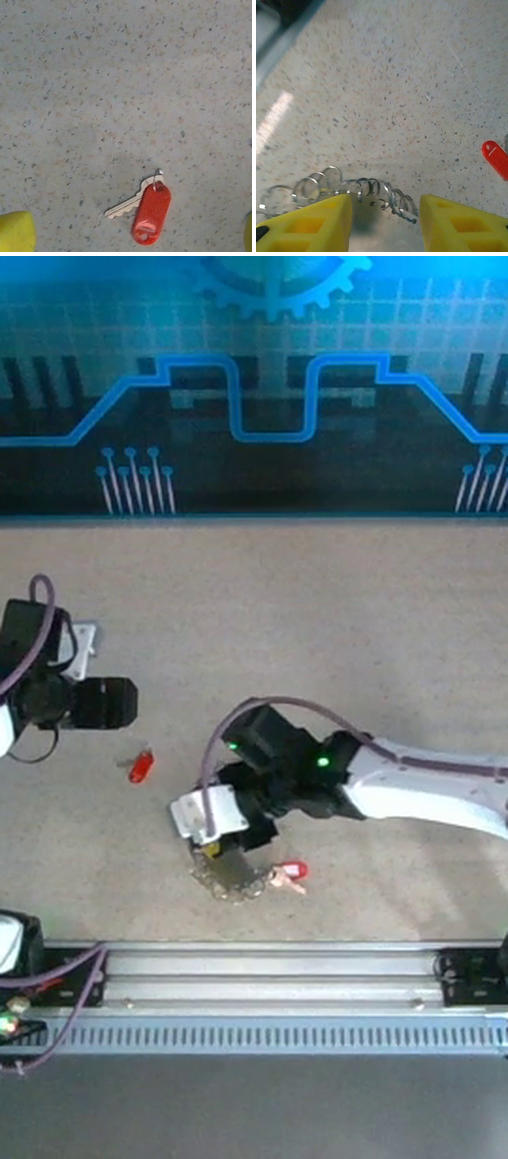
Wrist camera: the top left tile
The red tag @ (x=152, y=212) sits 5.0 inches from the gripper's fingertips.
